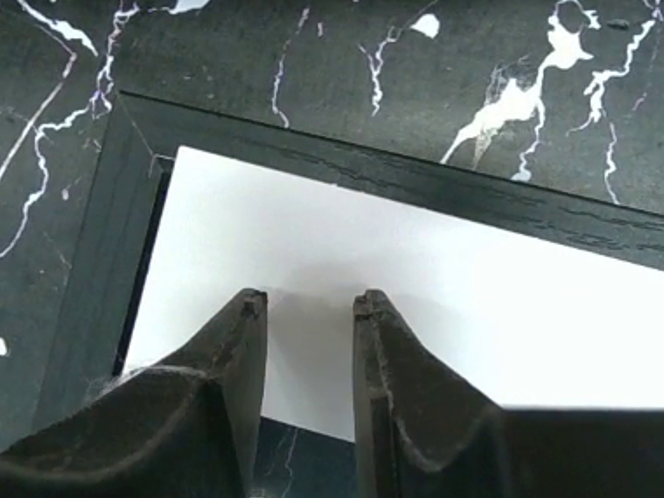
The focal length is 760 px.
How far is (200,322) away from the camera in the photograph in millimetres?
172

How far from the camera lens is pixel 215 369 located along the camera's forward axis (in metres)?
0.10

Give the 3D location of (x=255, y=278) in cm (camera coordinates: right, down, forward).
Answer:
(-1.7, 0.7, 17.0)

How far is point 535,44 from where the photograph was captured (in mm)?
167

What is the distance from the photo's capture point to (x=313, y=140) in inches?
6.73

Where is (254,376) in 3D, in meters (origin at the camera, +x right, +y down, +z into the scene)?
(-0.015, 0.024, 0.144)

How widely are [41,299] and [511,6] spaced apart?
0.421 feet

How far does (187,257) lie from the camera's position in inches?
6.77

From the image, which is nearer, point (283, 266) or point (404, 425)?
point (404, 425)

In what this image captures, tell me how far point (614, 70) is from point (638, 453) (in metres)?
0.15

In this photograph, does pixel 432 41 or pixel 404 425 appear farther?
pixel 432 41

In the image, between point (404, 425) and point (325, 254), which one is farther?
point (325, 254)

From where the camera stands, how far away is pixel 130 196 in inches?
6.92

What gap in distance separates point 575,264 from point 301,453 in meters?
0.07

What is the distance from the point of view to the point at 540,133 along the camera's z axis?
167mm

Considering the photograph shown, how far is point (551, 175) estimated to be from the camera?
0.17 meters

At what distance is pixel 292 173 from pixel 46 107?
6.2 centimetres

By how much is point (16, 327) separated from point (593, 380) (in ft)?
0.43

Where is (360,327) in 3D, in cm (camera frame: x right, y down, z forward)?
(0.5, 1.4, 14.0)

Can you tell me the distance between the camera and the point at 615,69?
16.5cm

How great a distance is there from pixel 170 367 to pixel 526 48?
4.33 inches
